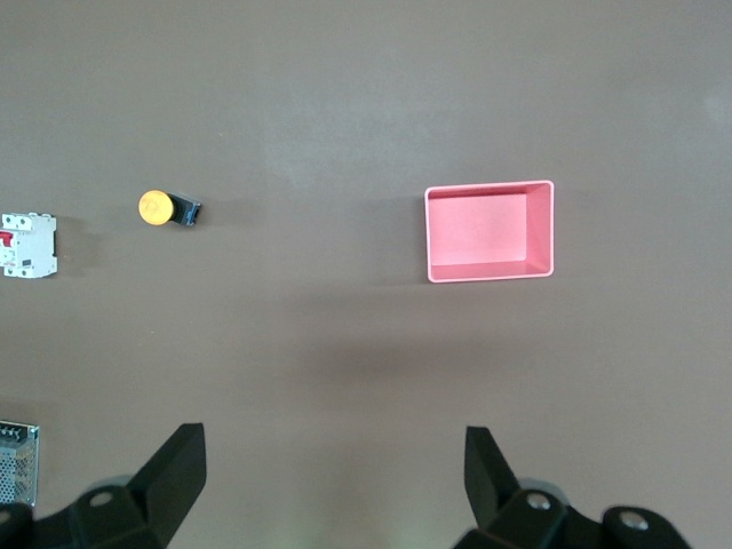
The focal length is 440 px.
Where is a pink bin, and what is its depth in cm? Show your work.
Location: (488, 229)
Edges: (427, 235), (552, 228)
Size in the image = sqrt((552 - 427)^2 + (235 - 228)^2) = 125 px
Physical size: about 15.1 cm
Depth = focal length * physical size / size in the image = 440 * 15.1 / 125 = 53.2 cm
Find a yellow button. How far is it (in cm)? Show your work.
Location: (156, 205)
Edges: (138, 207), (173, 207)
Size in the image = 173 - 138 = 35 px
Physical size: about 3.8 cm
Depth = focal length * physical size / size in the image = 440 * 3.8 / 35 = 47.8 cm
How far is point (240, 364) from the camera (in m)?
0.61
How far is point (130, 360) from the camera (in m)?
0.61
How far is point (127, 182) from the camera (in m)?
0.57
